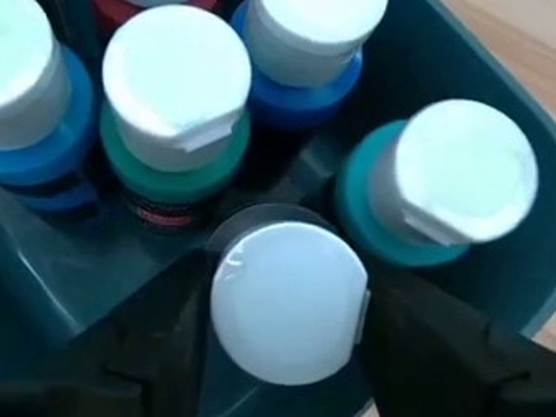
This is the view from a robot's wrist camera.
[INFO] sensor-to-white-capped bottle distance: 8.9 centimeters.
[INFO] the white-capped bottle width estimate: 2.5 centimeters.
